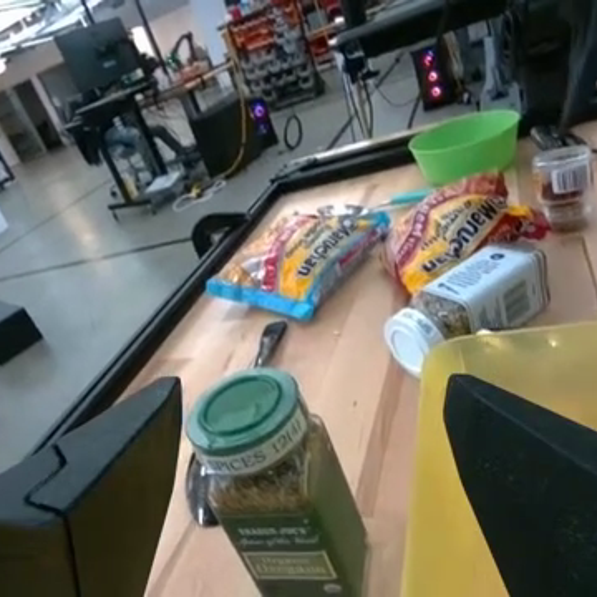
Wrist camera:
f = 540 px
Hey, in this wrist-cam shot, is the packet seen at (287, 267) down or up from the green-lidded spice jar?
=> up
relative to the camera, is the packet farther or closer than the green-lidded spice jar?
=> farther
